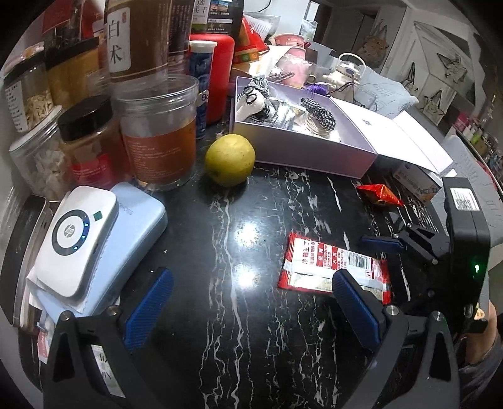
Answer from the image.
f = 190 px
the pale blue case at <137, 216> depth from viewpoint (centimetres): 14.7
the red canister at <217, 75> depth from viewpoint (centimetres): 22.6
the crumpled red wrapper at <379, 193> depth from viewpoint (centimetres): 23.4
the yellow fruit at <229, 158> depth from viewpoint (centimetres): 18.6
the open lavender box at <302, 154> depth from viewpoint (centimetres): 24.9
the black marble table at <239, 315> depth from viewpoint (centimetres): 14.6
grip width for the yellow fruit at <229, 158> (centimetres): 5.3
